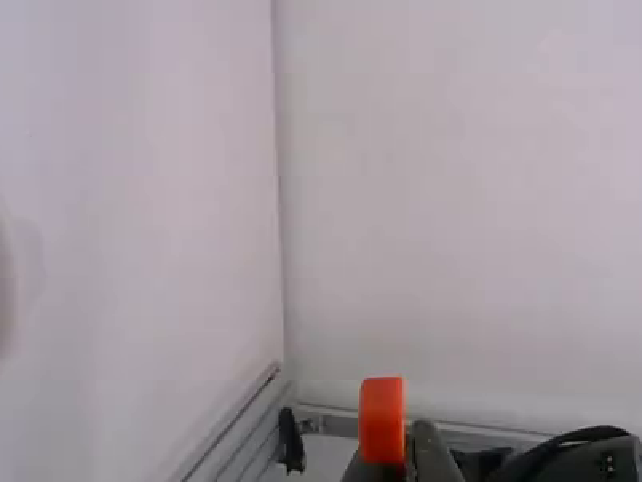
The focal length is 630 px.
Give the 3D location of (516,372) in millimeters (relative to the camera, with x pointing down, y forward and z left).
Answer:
(210, 966, -311)

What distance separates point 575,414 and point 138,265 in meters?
0.70

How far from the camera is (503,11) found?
0.83 meters

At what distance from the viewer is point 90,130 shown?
22.46 inches

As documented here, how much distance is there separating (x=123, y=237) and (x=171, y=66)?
0.19m

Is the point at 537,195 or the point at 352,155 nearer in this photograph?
the point at 537,195

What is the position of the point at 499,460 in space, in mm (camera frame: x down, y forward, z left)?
(102, 282, -83)

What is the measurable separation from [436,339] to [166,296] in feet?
1.52

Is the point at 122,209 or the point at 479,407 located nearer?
the point at 122,209

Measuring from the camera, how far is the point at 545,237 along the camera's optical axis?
35.21 inches

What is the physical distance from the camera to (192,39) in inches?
28.34

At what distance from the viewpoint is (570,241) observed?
2.900 ft

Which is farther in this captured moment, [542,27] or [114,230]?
[542,27]

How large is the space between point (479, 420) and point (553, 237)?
0.34m

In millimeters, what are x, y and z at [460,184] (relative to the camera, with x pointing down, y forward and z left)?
(-85, 915, -209)

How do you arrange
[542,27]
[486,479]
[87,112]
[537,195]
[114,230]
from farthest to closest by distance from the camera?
[537,195], [542,27], [114,230], [87,112], [486,479]

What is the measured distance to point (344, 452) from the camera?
41.10 inches

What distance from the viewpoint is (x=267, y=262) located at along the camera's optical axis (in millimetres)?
968

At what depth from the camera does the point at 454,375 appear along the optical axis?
1000 millimetres

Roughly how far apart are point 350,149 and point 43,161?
1.684 feet

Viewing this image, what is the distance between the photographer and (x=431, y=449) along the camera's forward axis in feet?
0.27

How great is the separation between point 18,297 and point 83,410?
0.17 metres

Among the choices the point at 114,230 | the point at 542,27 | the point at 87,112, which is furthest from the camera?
the point at 542,27
